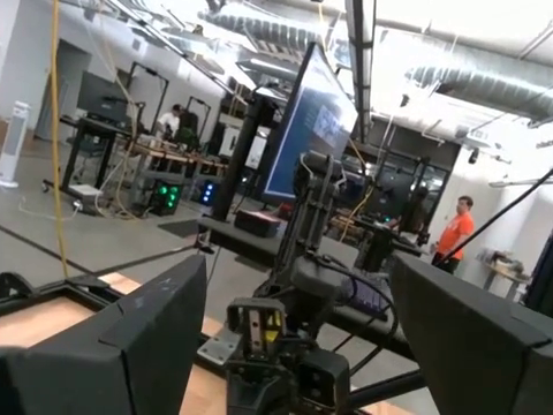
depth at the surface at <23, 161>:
5.0 m
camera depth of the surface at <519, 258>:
5.3 m
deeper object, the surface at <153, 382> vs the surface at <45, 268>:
the surface at <45, 268>
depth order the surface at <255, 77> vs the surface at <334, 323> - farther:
the surface at <255, 77>
